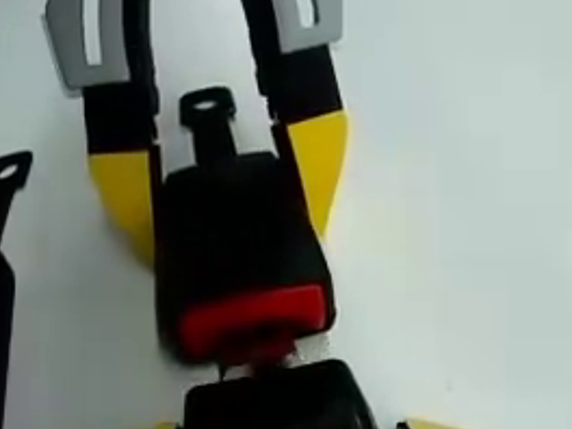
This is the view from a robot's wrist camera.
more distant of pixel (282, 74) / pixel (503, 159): pixel (503, 159)
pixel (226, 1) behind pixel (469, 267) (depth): 187 mm
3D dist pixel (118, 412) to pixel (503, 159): 191 mm
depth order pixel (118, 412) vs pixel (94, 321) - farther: pixel (94, 321)
